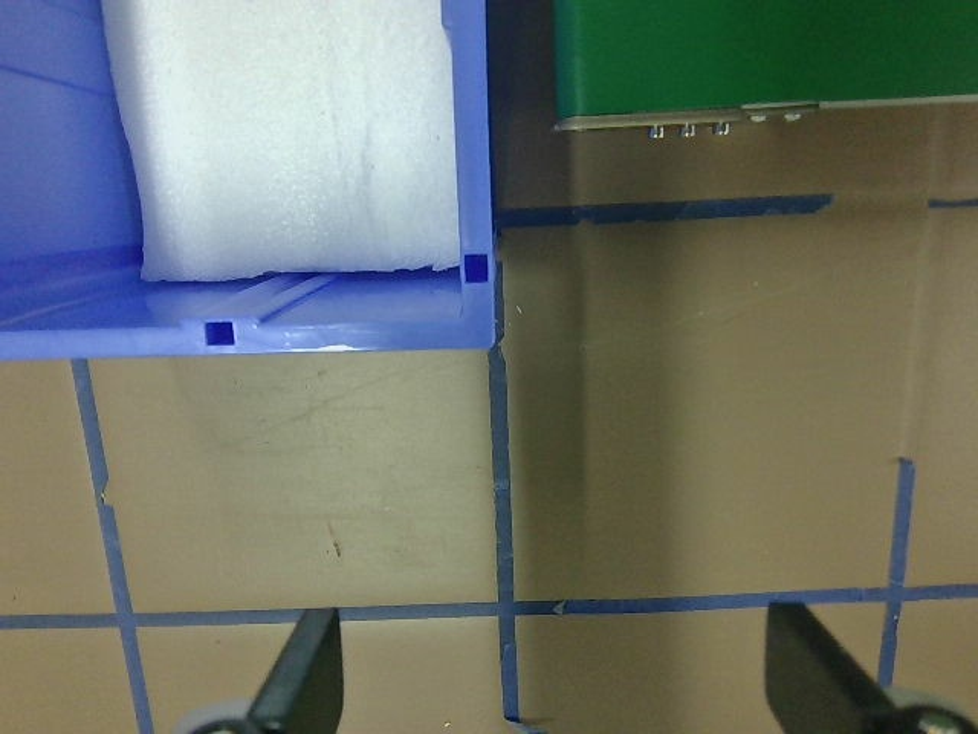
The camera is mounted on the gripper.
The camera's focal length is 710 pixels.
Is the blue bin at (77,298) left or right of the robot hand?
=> left
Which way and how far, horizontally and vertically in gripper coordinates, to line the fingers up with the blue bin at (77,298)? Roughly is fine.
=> left 20 cm, up 7 cm
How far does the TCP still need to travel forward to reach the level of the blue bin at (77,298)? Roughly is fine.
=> 16 cm
